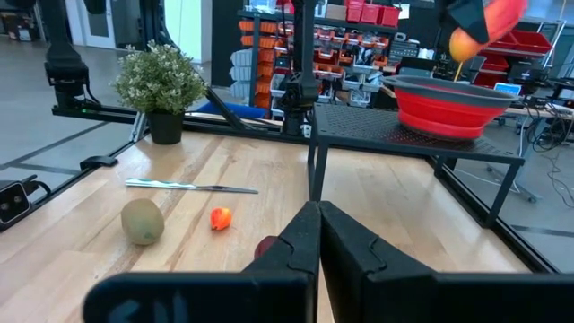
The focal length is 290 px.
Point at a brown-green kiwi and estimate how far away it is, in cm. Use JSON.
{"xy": [142, 218], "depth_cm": 36.1}
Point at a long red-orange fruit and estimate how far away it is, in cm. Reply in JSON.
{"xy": [500, 26], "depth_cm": 42.7}
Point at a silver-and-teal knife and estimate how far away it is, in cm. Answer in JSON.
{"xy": [132, 182], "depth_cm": 50.0}
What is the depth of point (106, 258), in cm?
34.7
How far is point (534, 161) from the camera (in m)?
3.375
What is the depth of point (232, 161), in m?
0.632
